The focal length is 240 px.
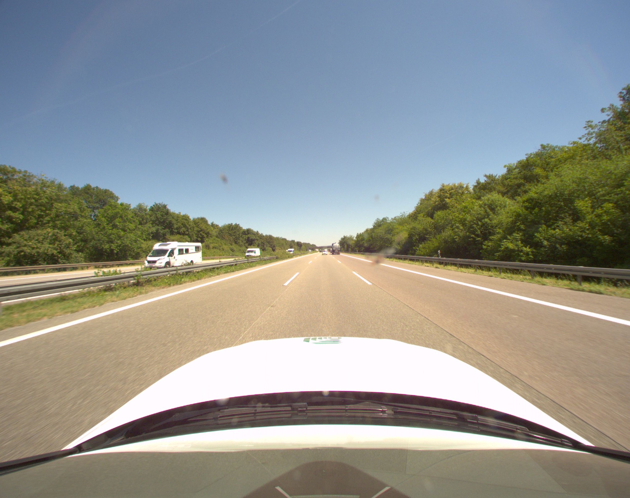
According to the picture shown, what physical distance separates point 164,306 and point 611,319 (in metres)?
10.7

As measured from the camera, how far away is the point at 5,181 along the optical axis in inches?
1265

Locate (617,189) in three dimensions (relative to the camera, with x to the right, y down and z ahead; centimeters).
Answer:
(1566, -303, 1240)

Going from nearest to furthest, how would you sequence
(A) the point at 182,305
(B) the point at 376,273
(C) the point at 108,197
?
1. (A) the point at 182,305
2. (B) the point at 376,273
3. (C) the point at 108,197

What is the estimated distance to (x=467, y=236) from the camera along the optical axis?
77.6 ft

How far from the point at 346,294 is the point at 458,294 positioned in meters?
3.62

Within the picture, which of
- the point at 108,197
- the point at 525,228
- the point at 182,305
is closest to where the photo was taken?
the point at 182,305

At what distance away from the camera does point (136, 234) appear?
4065 centimetres

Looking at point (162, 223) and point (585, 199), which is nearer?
point (585, 199)

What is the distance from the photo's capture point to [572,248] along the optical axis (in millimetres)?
13515

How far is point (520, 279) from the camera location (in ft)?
34.6

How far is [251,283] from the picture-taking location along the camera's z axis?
11.1 m

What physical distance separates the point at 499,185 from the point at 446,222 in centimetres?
1032

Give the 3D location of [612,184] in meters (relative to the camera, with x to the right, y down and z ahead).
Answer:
(15.78, -3.33, 12.69)

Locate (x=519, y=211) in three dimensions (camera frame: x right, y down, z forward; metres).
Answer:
(14.68, -2.63, 17.33)

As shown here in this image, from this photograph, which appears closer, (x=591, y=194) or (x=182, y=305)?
(x=182, y=305)

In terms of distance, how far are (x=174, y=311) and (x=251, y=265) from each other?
17.3 m

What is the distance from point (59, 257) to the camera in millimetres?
31086

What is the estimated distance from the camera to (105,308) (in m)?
6.64

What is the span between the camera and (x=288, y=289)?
30.1 ft

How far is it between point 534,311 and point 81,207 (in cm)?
5844

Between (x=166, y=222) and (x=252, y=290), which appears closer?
(x=252, y=290)

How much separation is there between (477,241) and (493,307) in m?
19.6
